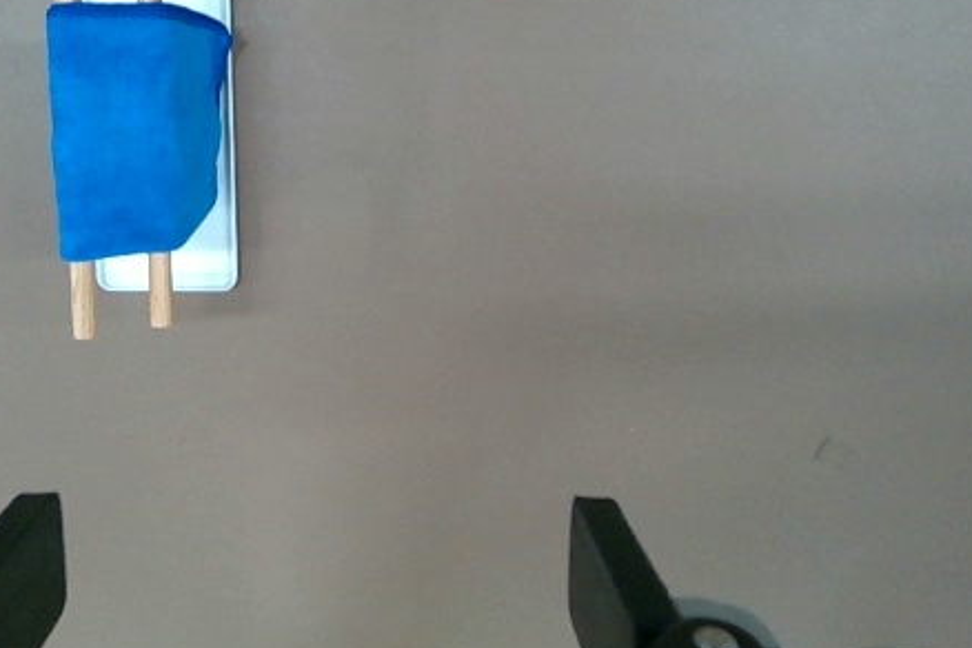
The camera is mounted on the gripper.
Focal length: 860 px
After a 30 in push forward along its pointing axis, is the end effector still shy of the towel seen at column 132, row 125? No
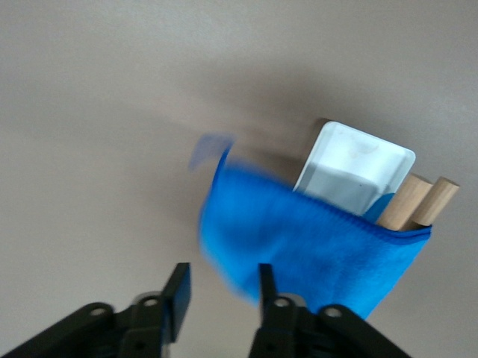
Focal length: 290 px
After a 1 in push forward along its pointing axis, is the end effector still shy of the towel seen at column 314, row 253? Yes
